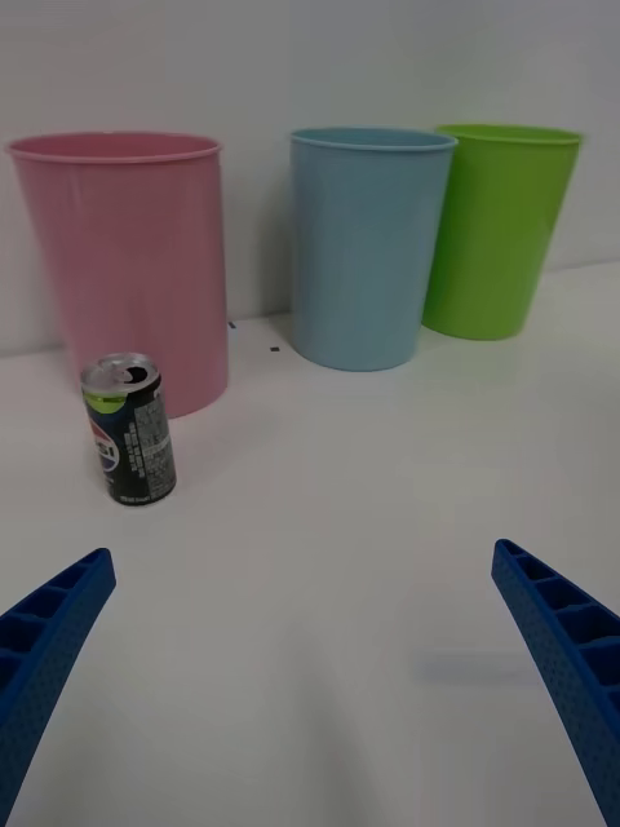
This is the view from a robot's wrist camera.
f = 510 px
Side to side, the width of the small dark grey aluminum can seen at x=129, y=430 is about 2.0 inches.
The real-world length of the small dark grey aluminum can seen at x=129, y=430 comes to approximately 4.4 inches.
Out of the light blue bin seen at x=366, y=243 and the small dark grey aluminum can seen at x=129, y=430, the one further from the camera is the light blue bin.
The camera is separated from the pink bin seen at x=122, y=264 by 15.3 inches.
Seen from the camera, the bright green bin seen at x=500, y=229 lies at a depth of 21.9 inches.
